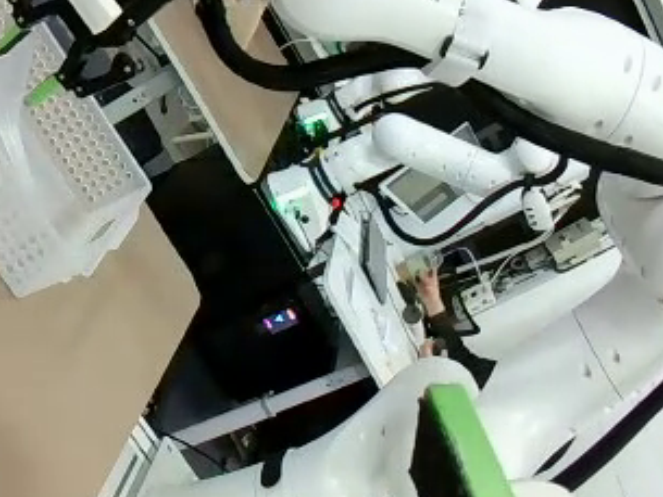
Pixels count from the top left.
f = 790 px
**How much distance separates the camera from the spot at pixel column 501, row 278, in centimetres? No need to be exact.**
482 centimetres

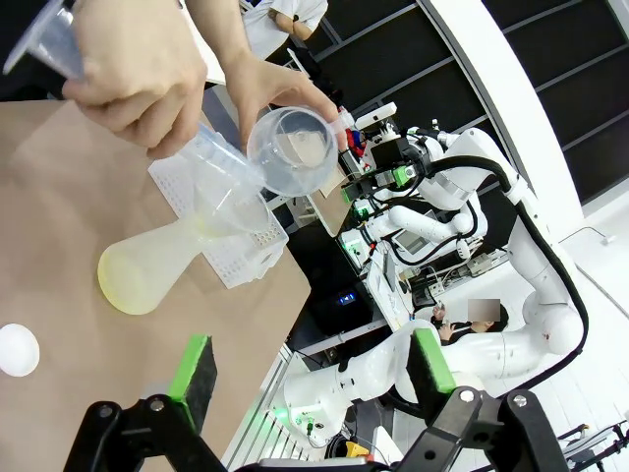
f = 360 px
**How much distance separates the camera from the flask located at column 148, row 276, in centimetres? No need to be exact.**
48 centimetres

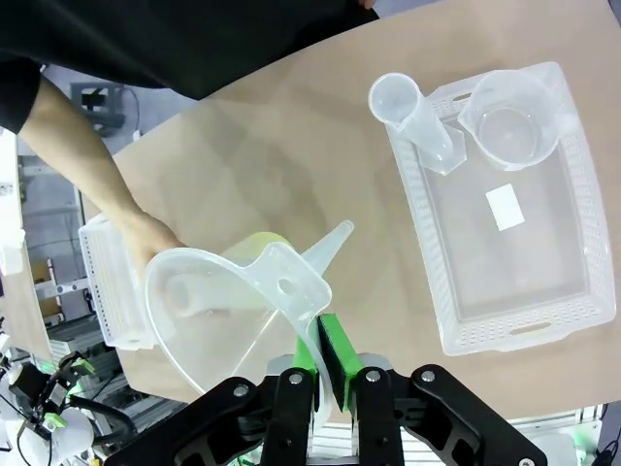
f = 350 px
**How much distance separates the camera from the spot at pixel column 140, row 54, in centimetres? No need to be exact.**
40 centimetres

